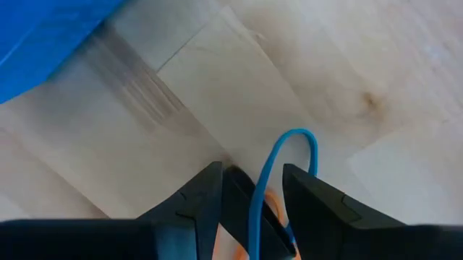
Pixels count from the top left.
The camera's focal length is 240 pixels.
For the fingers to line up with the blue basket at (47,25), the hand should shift 64 millimetres left.
